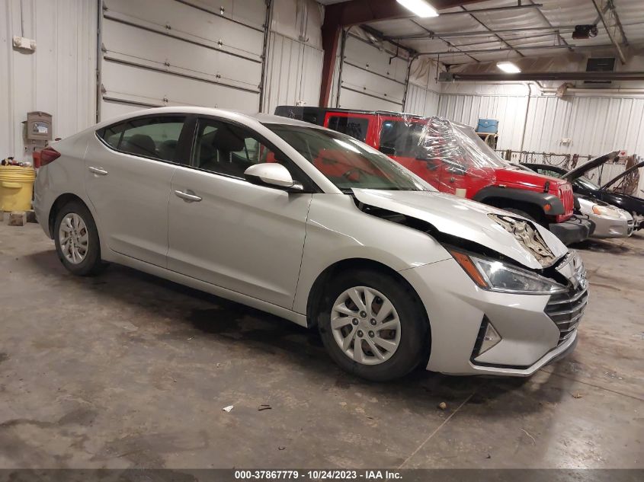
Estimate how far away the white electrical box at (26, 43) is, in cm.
654.5
